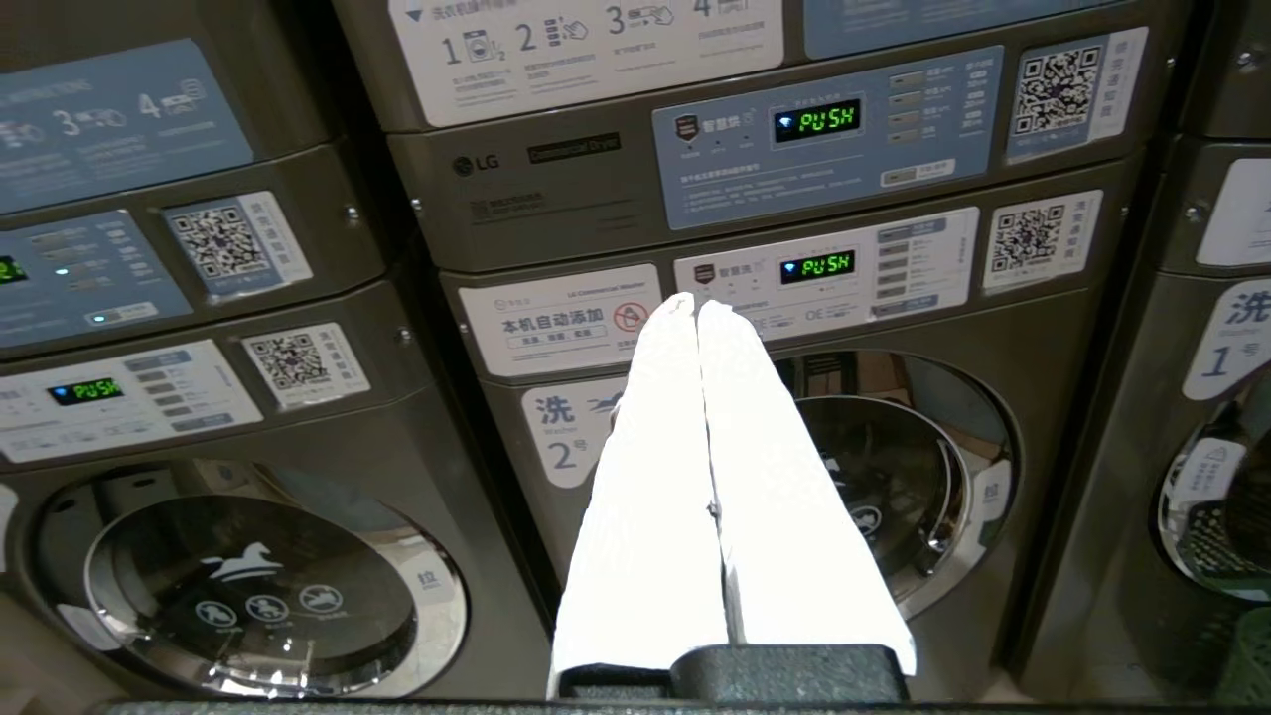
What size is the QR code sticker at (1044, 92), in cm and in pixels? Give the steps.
Real span ~ 6.7 cm
Edges: (1016, 96), (1095, 85)
Span in the image = sqrt((1095 - 1016)**2 + (96 - 85)**2) = 80 px
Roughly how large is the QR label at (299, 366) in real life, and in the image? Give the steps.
Real span ~ 9.7 cm
Edges: (261, 376), (353, 353)
Span in the image = sqrt((353 - 261)**2 + (376 - 353)**2) = 95 px
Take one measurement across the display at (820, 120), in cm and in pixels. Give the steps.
Real span ~ 7.2 cm
Edges: (773, 129), (860, 113)
Span in the image = sqrt((860 - 773)**2 + (129 - 113)**2) = 88 px
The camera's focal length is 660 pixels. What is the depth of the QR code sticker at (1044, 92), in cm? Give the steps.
Distance = focal length * real span / span in the image = 660 * 6.7 / 80 = 55.3 cm
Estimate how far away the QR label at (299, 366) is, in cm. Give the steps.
Distance = focal length * real span / span in the image = 660 * 9.7 / 95 = 67.4 cm
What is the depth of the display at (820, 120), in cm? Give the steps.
Distance = focal length * real span / span in the image = 660 * 7.2 / 88 = 54.0 cm
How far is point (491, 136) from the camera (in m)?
0.532
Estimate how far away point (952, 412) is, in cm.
74.6
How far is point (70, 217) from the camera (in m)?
0.552
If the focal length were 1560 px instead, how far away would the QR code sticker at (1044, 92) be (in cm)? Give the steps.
Distance = focal length * real span / span in the image = 1560 * 6.7 / 80 = 130.7 cm
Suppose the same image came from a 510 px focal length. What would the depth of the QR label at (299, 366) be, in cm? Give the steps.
Distance = focal length * real span / span in the image = 510 * 9.7 / 95 = 52.1 cm
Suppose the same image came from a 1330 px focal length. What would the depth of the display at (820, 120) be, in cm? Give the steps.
Distance = focal length * real span / span in the image = 1330 * 7.2 / 88 = 108.8 cm
